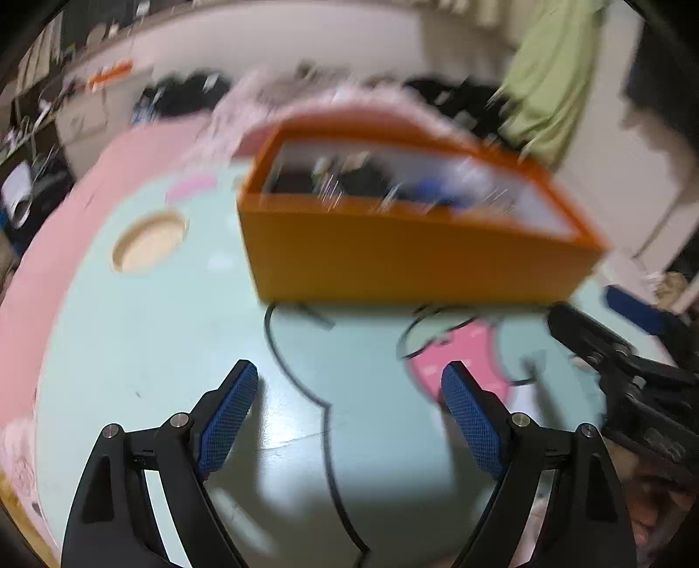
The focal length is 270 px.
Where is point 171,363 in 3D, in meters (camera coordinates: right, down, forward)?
(-0.095, 0.038, 0.118)

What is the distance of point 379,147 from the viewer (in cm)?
19.7

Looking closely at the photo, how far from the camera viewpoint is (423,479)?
3.81 inches

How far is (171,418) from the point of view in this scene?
6.6cm

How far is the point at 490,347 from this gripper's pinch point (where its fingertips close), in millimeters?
87

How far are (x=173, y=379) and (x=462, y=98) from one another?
1.37 meters

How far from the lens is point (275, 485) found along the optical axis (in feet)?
0.30

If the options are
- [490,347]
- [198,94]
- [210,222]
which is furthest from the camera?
[198,94]

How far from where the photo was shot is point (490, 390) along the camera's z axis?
12.6 cm

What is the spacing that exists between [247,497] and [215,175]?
0.28 meters

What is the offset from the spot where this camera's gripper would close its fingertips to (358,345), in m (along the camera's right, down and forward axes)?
(0.005, -0.007, 0.007)

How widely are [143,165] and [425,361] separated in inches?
33.19

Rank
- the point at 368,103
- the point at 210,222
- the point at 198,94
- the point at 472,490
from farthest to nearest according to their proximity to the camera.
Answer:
the point at 198,94
the point at 368,103
the point at 210,222
the point at 472,490

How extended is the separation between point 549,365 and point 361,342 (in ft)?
0.42

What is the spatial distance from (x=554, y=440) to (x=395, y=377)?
0.274 ft

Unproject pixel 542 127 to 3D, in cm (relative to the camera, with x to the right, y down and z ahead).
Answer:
(70.7, -60.2, 64.5)

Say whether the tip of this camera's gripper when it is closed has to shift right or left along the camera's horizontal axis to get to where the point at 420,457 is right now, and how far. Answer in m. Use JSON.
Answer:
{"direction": "right", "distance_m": 0.033}

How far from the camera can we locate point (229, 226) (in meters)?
0.19

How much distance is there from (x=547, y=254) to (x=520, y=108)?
1051 millimetres

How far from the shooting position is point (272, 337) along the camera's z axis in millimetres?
136

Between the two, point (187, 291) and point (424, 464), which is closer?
point (424, 464)

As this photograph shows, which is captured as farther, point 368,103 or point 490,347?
point 368,103

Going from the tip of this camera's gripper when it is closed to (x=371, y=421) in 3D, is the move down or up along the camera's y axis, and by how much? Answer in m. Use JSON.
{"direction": "down", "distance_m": 0.025}

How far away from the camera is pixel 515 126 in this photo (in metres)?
0.75

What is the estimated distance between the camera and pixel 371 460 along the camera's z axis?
10.2 centimetres

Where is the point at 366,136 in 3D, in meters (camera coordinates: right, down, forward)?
(0.014, -0.126, 0.190)
